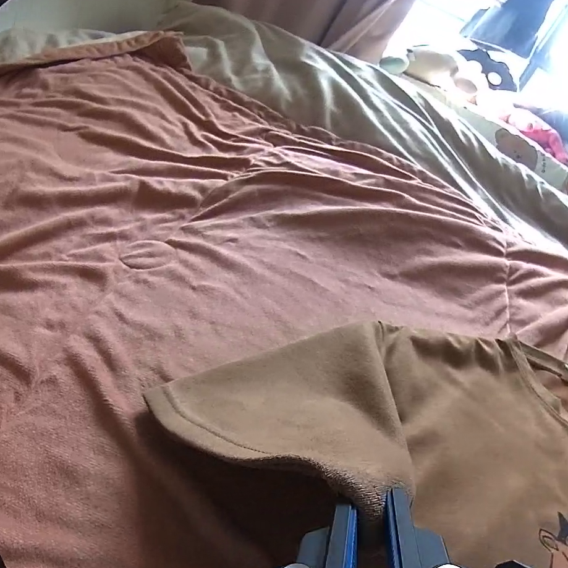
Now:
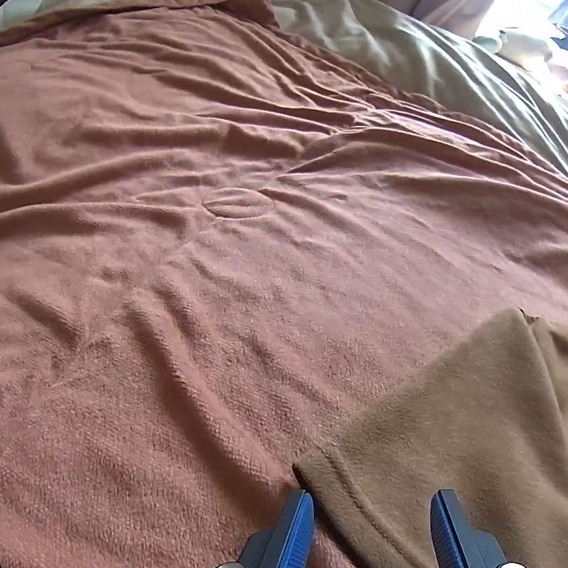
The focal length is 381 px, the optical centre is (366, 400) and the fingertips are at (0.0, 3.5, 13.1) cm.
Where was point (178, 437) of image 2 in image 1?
[110, 444]
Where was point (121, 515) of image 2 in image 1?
[73, 501]
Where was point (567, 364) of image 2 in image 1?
[429, 363]
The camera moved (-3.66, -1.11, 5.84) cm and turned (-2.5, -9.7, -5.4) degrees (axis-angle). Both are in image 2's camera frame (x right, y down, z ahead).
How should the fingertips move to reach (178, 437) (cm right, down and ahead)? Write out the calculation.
In image 1: (110, 444)
Lens distortion: large, but it mostly cancels out here
With the camera's turn undone = (110, 444) rotated by (2.5, 9.7, 5.4) degrees = (193, 405)
Disparity in y = 405 - 437 = -32 px
Pixels from centre = 405 - 400 = 5 px
Depth = (focal length * move down - pixels from centre * move ahead) / disparity = (381 * (-1.11) - 5 * 5.84) / (-32) = (-422.91 - 29.2) / (-32) = -452.11 / (-32) = 14.1 cm
Right of the camera ≈ -7.6 cm
Down from the camera ≈ 1.5 cm
From the fingertips = (right, down, depth) - fingertips = (-7.6, 1.5, 14.1) - (0.0, 3.5, 13.1) = (-7.6, -2.0, 1.0) cm
Would the fingertips close on that exact spot? no
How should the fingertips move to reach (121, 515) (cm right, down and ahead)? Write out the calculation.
In image 1: (73, 501)
Lens distortion: large, but it mostly cancels out here
With the camera's turn undone = (73, 501) rotated by (2.5, 9.7, 5.4) degrees = (160, 452)
Disparity in y = 452 - 515 = -63 px
Pixels from centre = 452 - 400 = 52 px
Depth = (focal length * move down - pixels from centre * move ahead) / disparity = (381 * (-1.11) - 52 * 5.84) / (-63) = (-422.91 - 303.68) / (-63) = -726.59 / (-63) = 11.5 cm
Right of the camera ≈ -9.1 cm
Down from the camera ≈ 4.3 cm
From the fingertips = (right, down, depth) - fingertips = (-9.1, 4.3, 11.5) - (0.0, 3.5, 13.1) = (-9.1, 0.8, -1.6) cm
Would the fingertips close on that exact spot? no
